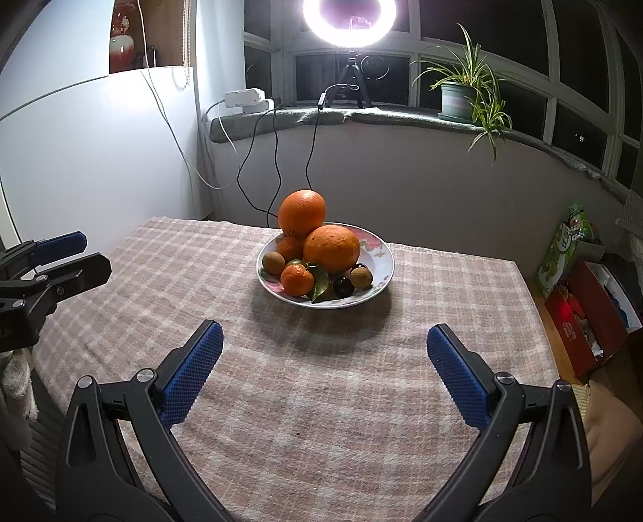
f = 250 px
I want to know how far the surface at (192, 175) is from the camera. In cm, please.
Approximately 67.9 cm.
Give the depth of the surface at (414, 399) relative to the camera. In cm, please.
Approximately 19.0 cm.
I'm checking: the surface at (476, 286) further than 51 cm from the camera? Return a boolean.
False
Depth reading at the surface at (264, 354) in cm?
Approximately 24.1 cm.
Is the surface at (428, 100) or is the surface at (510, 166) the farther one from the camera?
The surface at (428, 100).
